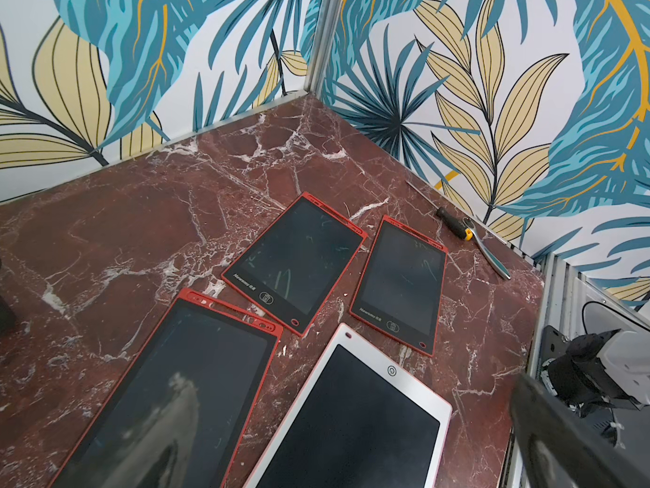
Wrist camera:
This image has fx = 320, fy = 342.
In 3D, how far are the fingertips from the red-framed tablet at [289, 270]? Report lengths in mm.
=> About 411 millimeters from the red-framed tablet at [289, 270].
